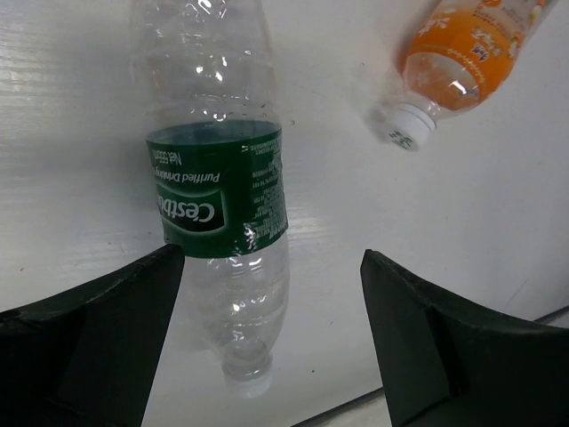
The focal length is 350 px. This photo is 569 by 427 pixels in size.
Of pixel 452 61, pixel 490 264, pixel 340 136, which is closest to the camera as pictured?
pixel 452 61

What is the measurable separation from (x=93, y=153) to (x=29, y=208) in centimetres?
4.1

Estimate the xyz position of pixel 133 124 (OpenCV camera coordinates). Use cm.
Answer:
(-7.8, -4.8, 18.0)

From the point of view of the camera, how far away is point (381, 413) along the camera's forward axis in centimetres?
39.3

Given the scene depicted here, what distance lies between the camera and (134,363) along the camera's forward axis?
0.105 meters

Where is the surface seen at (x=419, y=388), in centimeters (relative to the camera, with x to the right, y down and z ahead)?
(3.3, 4.2, 8.5)

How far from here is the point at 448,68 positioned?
20.9cm

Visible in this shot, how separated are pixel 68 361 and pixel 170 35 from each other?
15.8cm

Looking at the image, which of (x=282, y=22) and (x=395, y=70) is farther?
(x=395, y=70)

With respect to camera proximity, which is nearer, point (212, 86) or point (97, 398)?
point (97, 398)

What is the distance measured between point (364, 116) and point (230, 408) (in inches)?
9.90

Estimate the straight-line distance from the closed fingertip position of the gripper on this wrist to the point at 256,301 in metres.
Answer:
0.063

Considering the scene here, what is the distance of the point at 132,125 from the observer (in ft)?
0.589

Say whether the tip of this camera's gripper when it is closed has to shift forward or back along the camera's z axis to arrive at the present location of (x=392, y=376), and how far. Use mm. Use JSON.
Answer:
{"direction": "back", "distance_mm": 43}

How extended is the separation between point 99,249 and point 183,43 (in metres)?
0.120

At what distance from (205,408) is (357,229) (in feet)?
0.606

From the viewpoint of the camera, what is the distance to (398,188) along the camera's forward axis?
28.9 cm

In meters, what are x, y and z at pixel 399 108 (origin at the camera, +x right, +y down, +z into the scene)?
(0.073, -0.068, 0.220)

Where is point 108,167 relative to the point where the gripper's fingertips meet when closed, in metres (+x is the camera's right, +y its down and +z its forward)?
(-0.086, -0.042, 0.031)

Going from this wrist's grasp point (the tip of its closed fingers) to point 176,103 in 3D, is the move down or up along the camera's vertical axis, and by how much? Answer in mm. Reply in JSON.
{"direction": "up", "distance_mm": 75}

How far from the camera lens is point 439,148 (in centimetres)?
29.5

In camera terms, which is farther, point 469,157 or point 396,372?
point 469,157

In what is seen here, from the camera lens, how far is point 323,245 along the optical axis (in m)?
0.270

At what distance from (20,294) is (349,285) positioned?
229 millimetres

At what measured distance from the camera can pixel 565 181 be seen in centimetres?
42.5

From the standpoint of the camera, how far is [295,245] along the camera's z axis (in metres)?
0.257

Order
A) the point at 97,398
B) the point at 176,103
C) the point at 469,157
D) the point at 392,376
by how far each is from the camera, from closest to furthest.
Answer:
the point at 97,398
the point at 392,376
the point at 176,103
the point at 469,157
